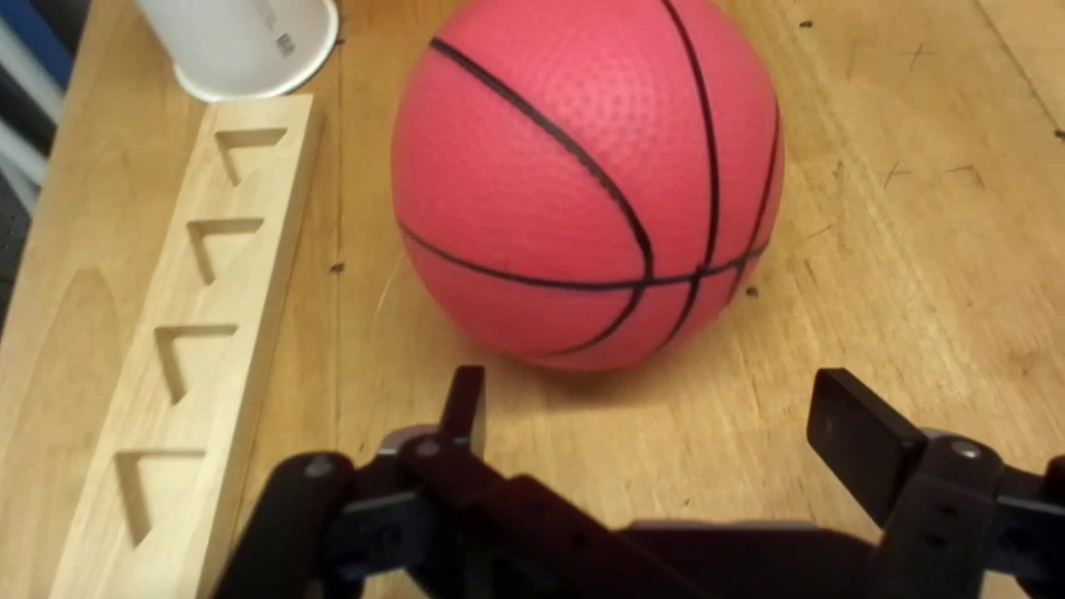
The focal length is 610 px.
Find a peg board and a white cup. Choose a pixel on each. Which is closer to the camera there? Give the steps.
Peg board: pixel (150, 535), depth: about 21.0 cm
White cup: pixel (250, 47), depth: about 29.1 cm
Compare the depths: 21.0 < 29.1
Answer: peg board
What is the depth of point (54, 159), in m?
0.309
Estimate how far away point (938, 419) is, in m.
0.208
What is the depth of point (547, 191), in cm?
15.0
